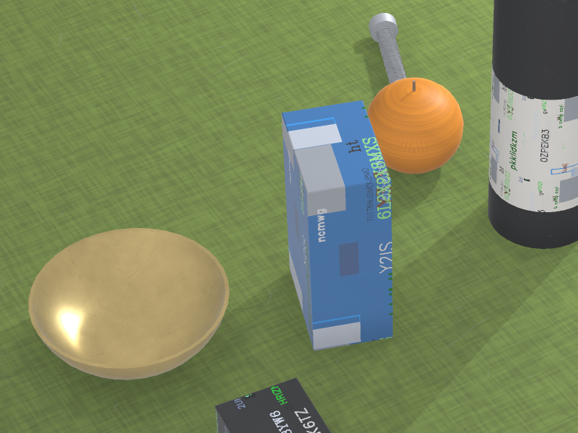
Need depth of the bowl at pixel (129, 302) from the camera. Reply in plain English.
Its depth is about 1.75 meters.
How far is the bolt at pixel (388, 45) from where the picture was taken? Reply in plain English.
1.96 meters, roughly.
The box at pixel (339, 224) is how far from the camera? Reply in plain English.
Roughly 1.63 meters from the viewpoint.
